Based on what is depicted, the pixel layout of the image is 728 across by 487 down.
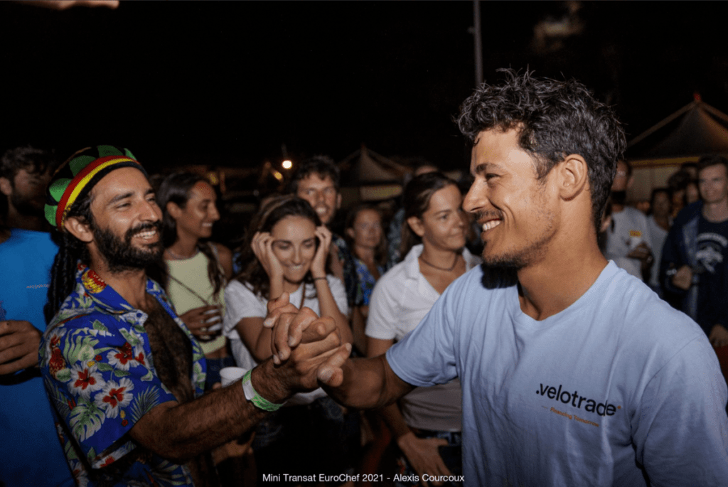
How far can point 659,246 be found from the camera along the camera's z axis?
268 inches

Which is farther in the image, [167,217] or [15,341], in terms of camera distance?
[167,217]

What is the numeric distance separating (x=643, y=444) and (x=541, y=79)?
4.36 feet

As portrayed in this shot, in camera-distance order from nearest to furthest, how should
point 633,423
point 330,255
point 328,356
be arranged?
point 633,423
point 328,356
point 330,255

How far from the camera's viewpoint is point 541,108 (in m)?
1.52

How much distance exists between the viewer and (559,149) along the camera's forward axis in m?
1.50

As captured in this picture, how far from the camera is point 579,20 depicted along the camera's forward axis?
19.6ft

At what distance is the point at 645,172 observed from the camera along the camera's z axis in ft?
57.9

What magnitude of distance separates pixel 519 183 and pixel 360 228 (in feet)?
12.4

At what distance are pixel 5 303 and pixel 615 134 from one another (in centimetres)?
303

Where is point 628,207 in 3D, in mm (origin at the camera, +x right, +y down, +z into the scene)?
(3242, -435, 5348)

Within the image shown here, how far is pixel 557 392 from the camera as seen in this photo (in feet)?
4.67

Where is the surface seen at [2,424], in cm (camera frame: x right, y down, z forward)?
(-183, 92, 221)

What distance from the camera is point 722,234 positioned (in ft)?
14.4

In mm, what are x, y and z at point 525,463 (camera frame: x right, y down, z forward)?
(556, 758, 1502)

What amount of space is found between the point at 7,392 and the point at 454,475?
7.78ft

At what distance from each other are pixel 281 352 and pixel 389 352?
0.63 meters

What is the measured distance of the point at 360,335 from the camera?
3994 millimetres

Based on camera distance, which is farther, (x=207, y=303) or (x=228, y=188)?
(x=228, y=188)

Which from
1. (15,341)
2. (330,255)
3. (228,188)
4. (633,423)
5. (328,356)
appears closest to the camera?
(633,423)

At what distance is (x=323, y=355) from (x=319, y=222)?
6.66 ft

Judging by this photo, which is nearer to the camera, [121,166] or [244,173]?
[121,166]

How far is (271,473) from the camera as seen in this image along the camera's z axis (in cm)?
266
